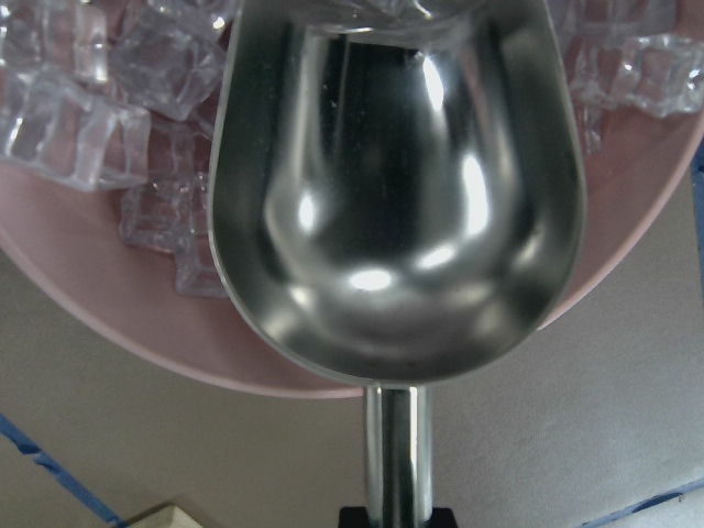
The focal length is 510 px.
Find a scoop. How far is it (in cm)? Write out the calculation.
Position in the image: (397, 191)
Edges: (217, 264), (572, 264)
Size in pixels = 572 - 217 = 355 px
Real size ≈ 9.2 cm
Depth = focal length · real size / size in pixels = 510 · 9.2 / 355 = 13.2 cm
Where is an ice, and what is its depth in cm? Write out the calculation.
Position in the image: (167, 68)
Edges: (144, 105), (186, 30)
Size in pixels = √((186 - 144)² + (105 - 30)²) = 86 px
Real size ≈ 2.7 cm
Depth = focal length · real size / size in pixels = 510 · 2.7 / 86 = 16.0 cm
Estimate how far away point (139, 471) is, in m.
0.313
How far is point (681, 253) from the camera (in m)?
0.281
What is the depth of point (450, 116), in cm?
14.2
